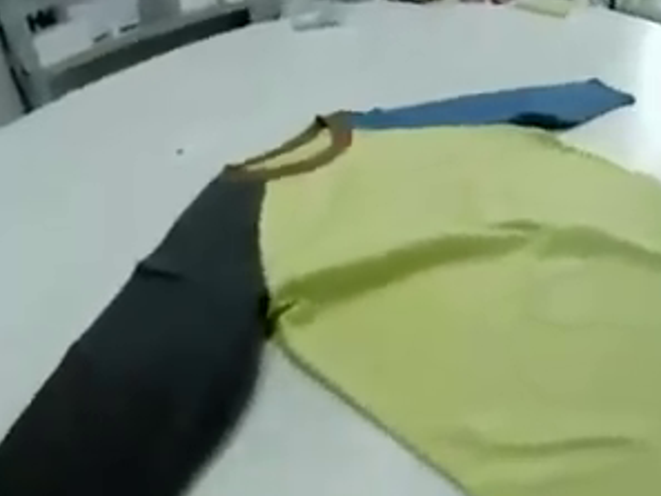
Query: Estimate depth: the black sleeve @ <125, 403>.
Result: The camera is separated from the black sleeve @ <125, 403> by 21.9 cm.
Query: Which one is more distant from the lens: point <203, 437> or the garment @ <504, 314>?
Result: Ranking point <203, 437> and the garment @ <504, 314> by depth, the farther comes out as the garment @ <504, 314>.
Query: Is the gap between the camera and point <535, 243> smaller than 10 cm?
Result: No.
Query: Depth check: is point <461, 170> in front of point <268, 18> from the camera's point of view?
Result: Yes.
Query: how far away is point <332, 457> from the camera in this shot
Result: The estimated depth of point <332, 457> from the camera is 19.3 cm.
